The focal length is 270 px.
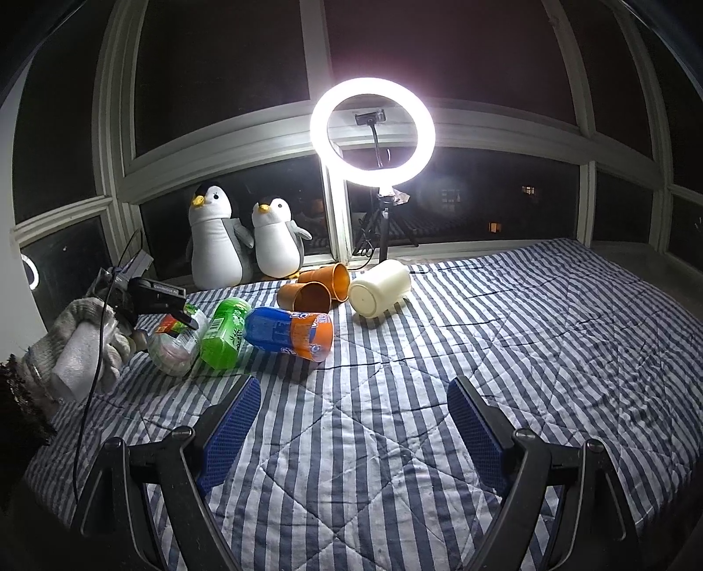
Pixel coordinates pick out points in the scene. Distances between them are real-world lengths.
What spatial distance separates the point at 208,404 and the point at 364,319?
28.3 cm

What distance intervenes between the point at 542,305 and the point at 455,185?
0.462 meters

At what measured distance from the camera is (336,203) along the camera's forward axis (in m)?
0.691

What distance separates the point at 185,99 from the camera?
1.705 feet

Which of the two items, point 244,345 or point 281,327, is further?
point 244,345

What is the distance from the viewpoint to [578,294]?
1.369 ft

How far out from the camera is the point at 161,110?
1.711ft

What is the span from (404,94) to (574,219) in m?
0.831

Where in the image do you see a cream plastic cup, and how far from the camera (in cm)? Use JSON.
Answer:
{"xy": [380, 287], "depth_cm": 43.3}

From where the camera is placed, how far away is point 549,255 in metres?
0.570

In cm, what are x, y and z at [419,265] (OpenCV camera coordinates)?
(15.9, -9.1, 63.5)

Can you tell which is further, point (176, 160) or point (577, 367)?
point (176, 160)

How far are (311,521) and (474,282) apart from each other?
0.524 m

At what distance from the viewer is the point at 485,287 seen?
20.12 inches

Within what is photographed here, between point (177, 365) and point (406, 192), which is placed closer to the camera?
point (177, 365)

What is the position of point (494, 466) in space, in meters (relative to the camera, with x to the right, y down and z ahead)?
(0.044, 0.051, 0.066)

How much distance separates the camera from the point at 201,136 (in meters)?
0.567

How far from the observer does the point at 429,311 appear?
18.13 inches
